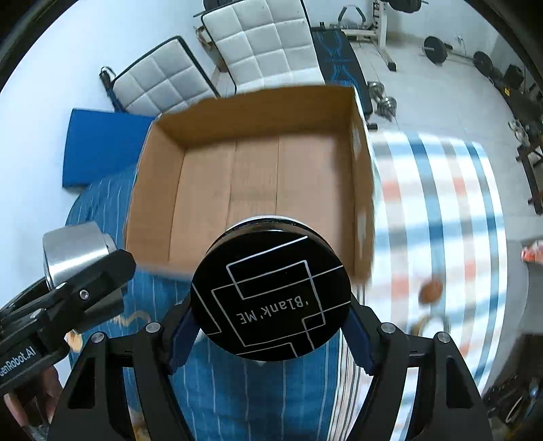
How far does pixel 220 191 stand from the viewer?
0.34 meters

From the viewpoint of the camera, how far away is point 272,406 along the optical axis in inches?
9.65

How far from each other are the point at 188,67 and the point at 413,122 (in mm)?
1230

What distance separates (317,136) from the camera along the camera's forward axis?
0.30 meters

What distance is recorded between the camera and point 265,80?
744 millimetres

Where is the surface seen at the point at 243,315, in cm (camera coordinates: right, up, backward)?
(-1.1, -3.7, -8.5)

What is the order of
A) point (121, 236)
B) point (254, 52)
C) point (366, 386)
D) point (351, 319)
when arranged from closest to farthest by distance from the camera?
point (351, 319) → point (366, 386) → point (121, 236) → point (254, 52)

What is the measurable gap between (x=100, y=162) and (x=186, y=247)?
549 mm

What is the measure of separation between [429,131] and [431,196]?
1.11 m

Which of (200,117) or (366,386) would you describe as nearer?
(366,386)

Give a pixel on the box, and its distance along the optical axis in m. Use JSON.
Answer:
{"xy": [258, 176], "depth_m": 0.321}

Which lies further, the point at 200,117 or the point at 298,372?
the point at 200,117

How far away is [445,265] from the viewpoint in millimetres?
219

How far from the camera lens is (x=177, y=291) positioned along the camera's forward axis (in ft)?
1.07

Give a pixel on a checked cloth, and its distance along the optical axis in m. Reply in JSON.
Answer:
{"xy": [441, 210], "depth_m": 0.232}

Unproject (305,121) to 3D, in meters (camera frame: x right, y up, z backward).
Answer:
(0.059, 0.176, -0.302)

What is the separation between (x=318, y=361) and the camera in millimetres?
246

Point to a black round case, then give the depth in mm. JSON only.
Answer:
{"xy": [272, 299], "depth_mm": 83}

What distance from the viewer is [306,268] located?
0.261 ft

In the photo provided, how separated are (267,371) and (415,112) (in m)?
1.49
